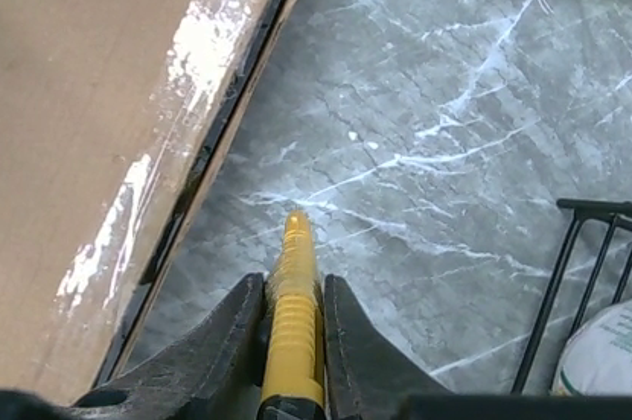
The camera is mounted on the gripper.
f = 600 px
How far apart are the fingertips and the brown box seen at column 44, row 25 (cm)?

13.7 cm.

